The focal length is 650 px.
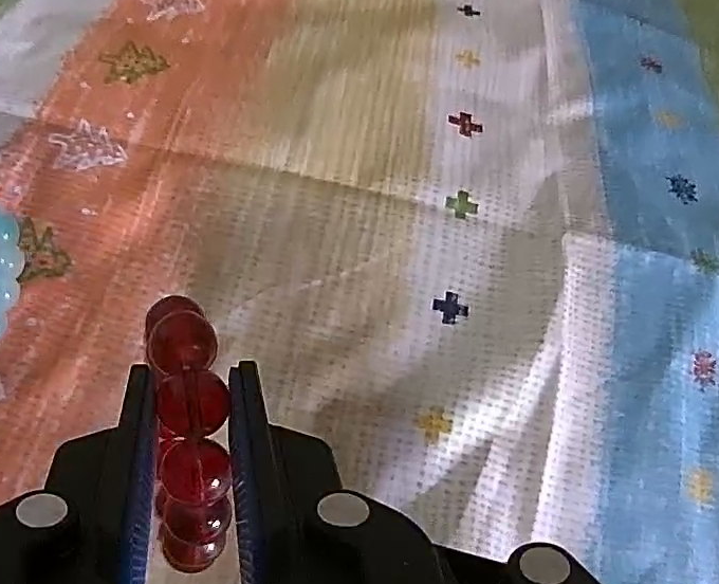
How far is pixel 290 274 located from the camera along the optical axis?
28.3 centimetres

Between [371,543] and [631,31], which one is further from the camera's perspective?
[631,31]

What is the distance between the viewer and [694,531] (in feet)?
0.835

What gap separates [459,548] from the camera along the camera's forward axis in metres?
0.232

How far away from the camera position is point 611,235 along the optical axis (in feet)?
1.056

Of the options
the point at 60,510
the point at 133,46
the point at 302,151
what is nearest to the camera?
the point at 60,510

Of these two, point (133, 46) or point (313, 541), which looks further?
point (133, 46)

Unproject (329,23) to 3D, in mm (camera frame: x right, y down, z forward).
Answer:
(-14, -163, 376)

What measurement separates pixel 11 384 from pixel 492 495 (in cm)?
19.8

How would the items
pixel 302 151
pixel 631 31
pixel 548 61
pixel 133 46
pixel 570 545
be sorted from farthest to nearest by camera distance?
pixel 631 31, pixel 548 61, pixel 133 46, pixel 302 151, pixel 570 545

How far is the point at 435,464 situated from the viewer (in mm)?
250

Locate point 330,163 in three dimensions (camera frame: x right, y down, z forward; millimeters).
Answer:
(-14, -63, 317)

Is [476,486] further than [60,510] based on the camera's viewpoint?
Yes

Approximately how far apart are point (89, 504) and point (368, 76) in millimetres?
317

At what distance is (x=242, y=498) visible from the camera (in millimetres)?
87

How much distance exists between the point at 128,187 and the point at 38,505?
244 millimetres

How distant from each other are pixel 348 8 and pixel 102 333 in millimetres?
260

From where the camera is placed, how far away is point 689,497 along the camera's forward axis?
26.2 centimetres

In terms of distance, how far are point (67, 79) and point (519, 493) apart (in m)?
0.311

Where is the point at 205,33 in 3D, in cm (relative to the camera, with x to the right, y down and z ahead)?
(-8.7, -15.4, 35.7)

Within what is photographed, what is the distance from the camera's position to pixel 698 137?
1.262ft

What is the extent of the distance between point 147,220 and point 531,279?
0.594ft

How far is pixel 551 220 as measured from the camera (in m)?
0.321
